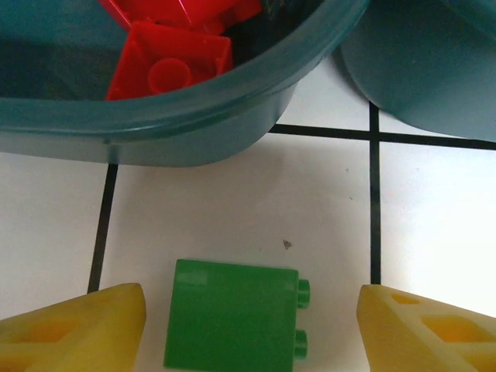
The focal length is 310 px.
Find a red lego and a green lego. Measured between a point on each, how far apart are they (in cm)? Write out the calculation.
Red lego: at (164, 58), depth: about 10.3 cm
Green lego: at (233, 315), depth: about 9.2 cm
Difference in the image plane: about 8.6 cm
Depth difference = 10.3 - 9.2 = 1.1 cm
Straight-line distance = sqrt(difference in the image plane^2 + depth difference^2) = sqrt(8.6^2 + 1.1^2) = 8.7 cm
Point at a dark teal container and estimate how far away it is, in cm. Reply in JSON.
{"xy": [70, 42], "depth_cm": 12.2}
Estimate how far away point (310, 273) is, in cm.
10.9
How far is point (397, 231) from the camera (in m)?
0.113
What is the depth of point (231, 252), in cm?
11.0
